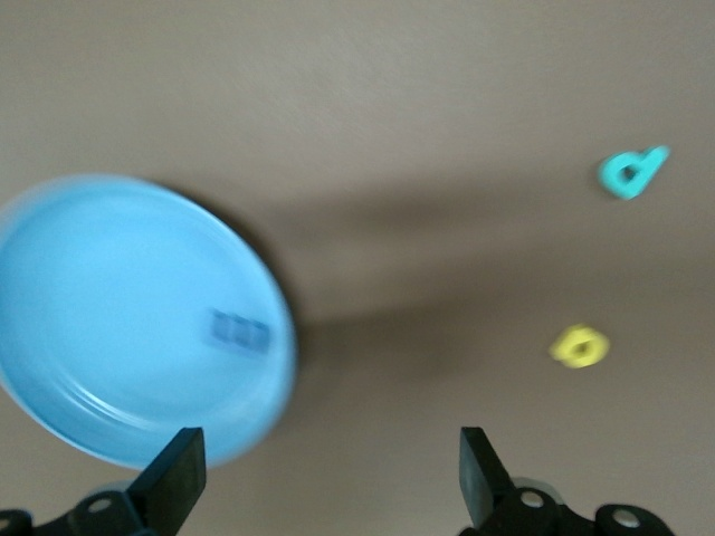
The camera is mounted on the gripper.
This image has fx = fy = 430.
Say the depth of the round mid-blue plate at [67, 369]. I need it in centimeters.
29.5 centimeters.
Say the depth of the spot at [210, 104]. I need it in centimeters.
25.1 centimeters.
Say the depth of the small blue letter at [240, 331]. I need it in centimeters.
28.0 centimeters.
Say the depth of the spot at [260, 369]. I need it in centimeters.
28.2 centimeters.
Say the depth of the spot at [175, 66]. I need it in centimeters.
24.6 centimeters.
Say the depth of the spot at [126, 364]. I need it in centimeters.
29.5 centimeters.
